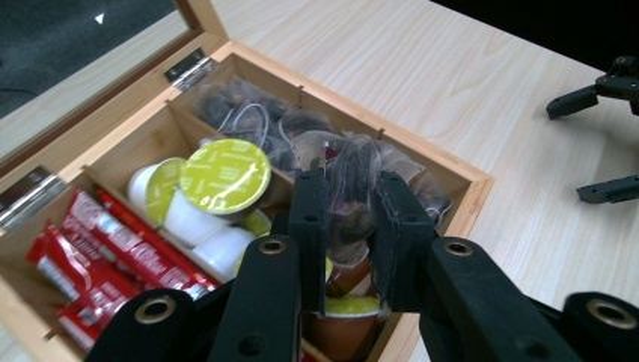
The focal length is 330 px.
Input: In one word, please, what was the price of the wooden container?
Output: Unknown
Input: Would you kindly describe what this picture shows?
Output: A black robotic gripper is holding a translucent bag over an open wooden box whose compartments hold red packets, small capsules with green lids and more translucent bags.
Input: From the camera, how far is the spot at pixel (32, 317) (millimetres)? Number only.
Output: 163
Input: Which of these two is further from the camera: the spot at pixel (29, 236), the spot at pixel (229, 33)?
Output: spot at pixel (229, 33)
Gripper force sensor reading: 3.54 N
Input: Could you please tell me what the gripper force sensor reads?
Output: The gripper force sensor reads 3.54 N.
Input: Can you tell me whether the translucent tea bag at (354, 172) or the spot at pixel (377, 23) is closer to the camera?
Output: translucent tea bag at (354, 172)
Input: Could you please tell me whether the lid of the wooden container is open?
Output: Yes, the lid is open.
